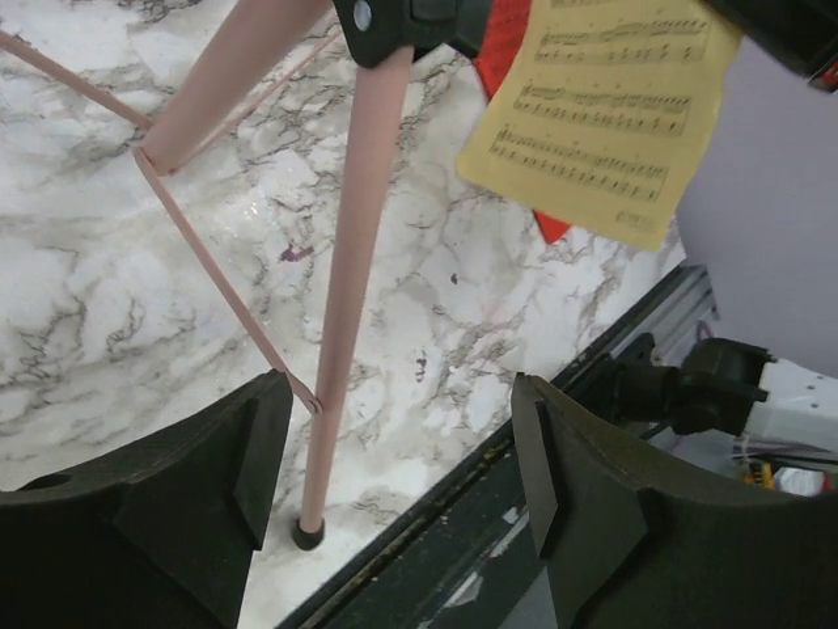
The left-right offset of the page near column 595, row 131 with respect to the end effector is 0.129 m right.
With respect to the gripper tips, the lateral displacement of the pink leg near column 259, row 32 is 0.042 m left.
The gripper's remaining advance to be level with the pink leg near column 259, row 32 is 0.083 m.
